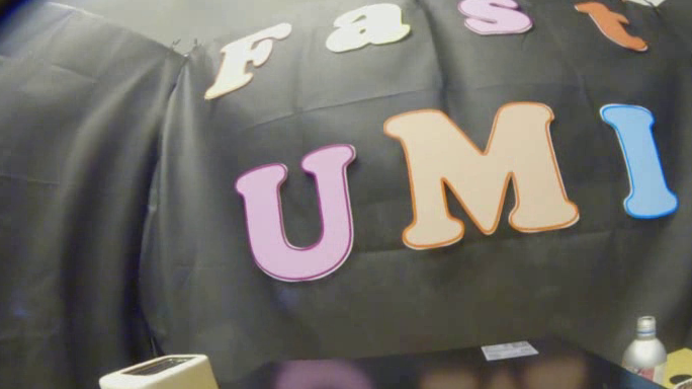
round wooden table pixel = Not in this picture.
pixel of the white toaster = (155, 388)
